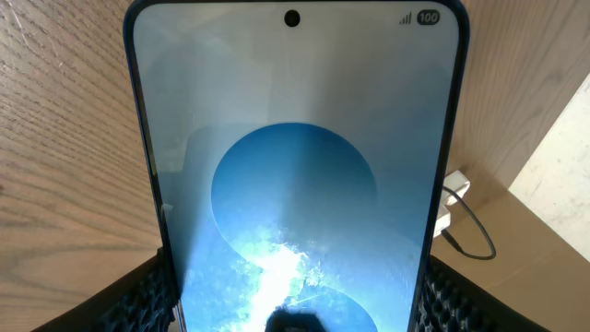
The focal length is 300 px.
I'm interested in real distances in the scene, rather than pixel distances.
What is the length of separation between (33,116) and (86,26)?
5.0cm

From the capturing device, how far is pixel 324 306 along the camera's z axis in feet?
0.28

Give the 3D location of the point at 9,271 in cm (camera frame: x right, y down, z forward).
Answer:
(-19.0, 6.9, 19.6)

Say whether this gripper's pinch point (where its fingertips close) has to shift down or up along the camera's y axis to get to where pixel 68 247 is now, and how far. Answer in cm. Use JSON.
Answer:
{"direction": "down", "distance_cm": 2.2}

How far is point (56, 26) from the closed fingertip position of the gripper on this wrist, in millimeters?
124

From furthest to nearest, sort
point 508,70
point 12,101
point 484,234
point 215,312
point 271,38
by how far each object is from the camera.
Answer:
point 484,234 → point 508,70 → point 12,101 → point 215,312 → point 271,38

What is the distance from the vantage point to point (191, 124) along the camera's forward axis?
2.71 inches

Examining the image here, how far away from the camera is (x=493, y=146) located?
1.508 ft

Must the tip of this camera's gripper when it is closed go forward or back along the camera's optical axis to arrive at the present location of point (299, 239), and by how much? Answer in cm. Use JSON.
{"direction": "back", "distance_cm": 1.7}

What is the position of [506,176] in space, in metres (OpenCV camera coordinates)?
(0.480, 0.023, 0.681)

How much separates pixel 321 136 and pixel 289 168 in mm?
11

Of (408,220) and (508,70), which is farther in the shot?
(508,70)

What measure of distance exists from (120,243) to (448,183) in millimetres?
432

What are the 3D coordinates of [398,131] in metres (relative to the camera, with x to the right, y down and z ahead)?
(0.023, -0.008, 0.067)

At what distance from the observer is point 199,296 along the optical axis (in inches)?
3.44

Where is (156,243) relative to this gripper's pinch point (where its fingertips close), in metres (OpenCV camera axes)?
(-0.116, 0.031, 0.153)

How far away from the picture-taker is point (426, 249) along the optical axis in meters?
0.08

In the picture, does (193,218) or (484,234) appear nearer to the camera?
(193,218)

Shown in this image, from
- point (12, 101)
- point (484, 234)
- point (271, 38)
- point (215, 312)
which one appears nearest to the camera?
point (271, 38)

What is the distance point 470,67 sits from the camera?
260mm

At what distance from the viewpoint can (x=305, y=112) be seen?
2.62 inches

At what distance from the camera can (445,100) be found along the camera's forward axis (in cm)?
6.4

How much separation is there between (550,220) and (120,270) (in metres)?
0.91

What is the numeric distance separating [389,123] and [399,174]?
0.01 meters

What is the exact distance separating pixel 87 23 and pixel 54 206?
0.12 meters

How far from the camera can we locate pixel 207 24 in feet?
0.20

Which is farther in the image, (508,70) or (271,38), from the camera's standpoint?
(508,70)
